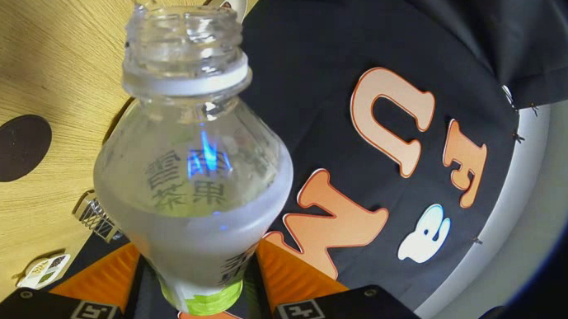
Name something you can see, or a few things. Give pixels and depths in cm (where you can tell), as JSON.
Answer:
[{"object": "clear plastic bottle", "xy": [192, 164]}, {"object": "dark round coaster", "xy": [16, 147], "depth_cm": 17.9}]

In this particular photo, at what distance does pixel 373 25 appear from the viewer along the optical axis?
787mm

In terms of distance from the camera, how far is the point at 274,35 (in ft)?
2.292

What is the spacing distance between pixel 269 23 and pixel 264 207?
0.775m

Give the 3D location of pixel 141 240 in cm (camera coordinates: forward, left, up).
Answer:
(7.3, 4.2, -3.1)

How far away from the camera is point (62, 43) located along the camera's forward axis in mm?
157

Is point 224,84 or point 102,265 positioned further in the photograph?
point 102,265

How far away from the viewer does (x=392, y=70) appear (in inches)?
31.24

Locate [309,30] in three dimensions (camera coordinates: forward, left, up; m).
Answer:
(0.727, -0.101, 0.428)

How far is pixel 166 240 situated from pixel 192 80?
0.050 metres

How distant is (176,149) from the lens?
6.5cm

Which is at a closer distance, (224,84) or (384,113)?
(224,84)

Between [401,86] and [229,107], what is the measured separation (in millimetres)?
867

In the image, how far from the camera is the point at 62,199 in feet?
1.233

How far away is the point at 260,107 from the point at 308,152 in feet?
0.596

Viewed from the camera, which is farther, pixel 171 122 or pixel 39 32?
pixel 39 32

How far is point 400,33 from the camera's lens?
2.675 feet

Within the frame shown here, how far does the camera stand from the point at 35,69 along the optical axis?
0.480 feet
